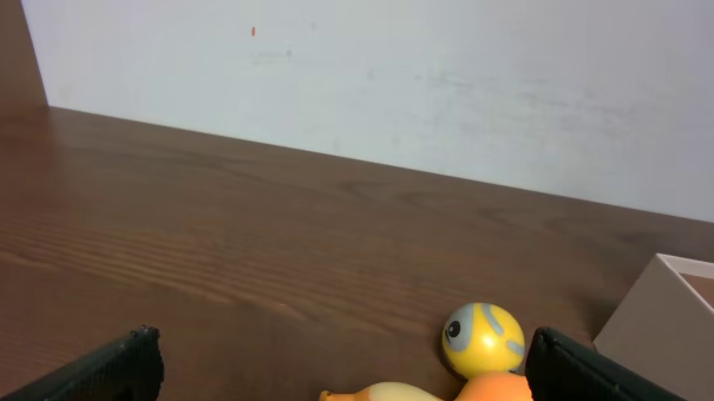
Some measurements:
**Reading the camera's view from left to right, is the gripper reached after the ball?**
No.

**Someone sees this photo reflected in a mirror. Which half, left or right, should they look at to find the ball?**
Left.

